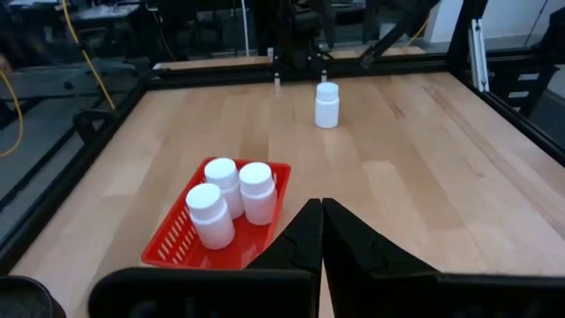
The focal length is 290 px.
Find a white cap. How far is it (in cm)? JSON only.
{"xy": [221, 171], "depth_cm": 32.7}
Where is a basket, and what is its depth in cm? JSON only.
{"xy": [175, 250], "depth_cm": 29.6}
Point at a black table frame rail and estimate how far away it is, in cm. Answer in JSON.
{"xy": [450, 62], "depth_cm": 66.2}
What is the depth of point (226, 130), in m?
0.53
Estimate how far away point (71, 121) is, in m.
2.35
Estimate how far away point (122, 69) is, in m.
2.93
